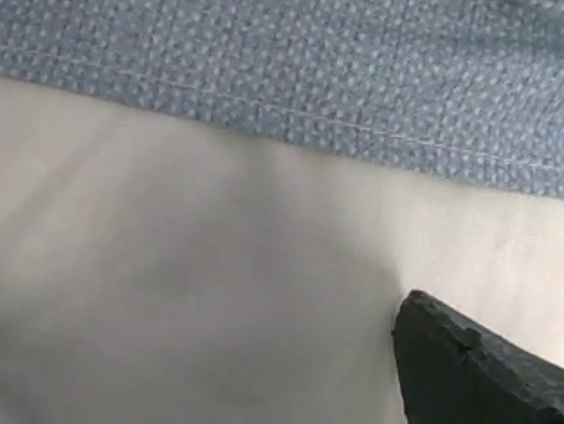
depth at the spot at pixel (521, 412)	9.3 cm
distance camera to the spot at pixel (231, 410)	14.6 cm
depth of the spot at pixel (440, 368)	12.3 cm
